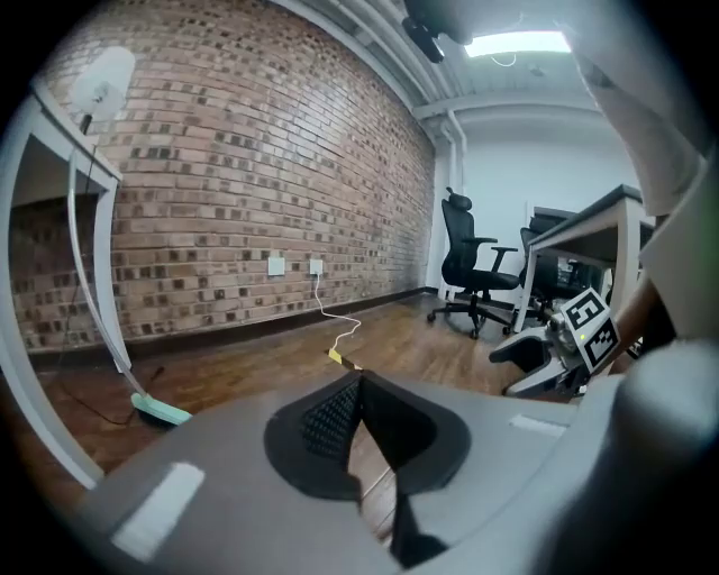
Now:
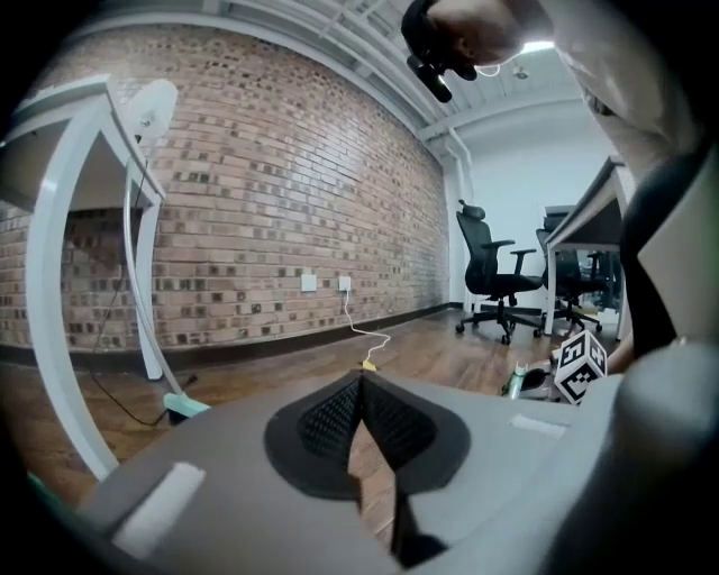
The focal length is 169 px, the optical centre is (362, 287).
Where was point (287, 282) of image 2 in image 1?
[252, 266]
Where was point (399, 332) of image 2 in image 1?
[370, 317]
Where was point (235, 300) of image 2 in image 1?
[197, 286]
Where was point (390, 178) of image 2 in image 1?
[376, 154]
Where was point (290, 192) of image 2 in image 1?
[259, 166]
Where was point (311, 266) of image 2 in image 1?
[279, 248]
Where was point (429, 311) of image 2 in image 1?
[404, 295]
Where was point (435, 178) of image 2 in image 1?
[426, 159]
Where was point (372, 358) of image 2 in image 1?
[339, 346]
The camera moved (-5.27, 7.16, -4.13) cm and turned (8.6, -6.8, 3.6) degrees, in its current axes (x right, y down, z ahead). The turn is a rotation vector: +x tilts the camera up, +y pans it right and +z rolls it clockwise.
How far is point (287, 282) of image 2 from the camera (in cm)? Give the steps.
Match in image 1: (252, 266)
Lens distortion: too large to triangulate
Depth by eye ≈ 87.3 cm
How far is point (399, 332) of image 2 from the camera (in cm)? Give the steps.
Match in image 1: (370, 317)
Lens distortion: small
Corrected for the turn = (370, 317) rotated by (-8.6, 6.8, -3.6) degrees = (394, 343)
Disparity in y = 343 - 332 = 11 px
Pixels from centre = 343 - 287 = 56 px
Depth = (focal length · move down - pixels from centre · move ahead) / disparity = (169 · 7.16 - 56 · (-4.13)) / 11 = (1210.04 - (-231.28)) / 11 = 1441.32 / 11 = 131.0 cm
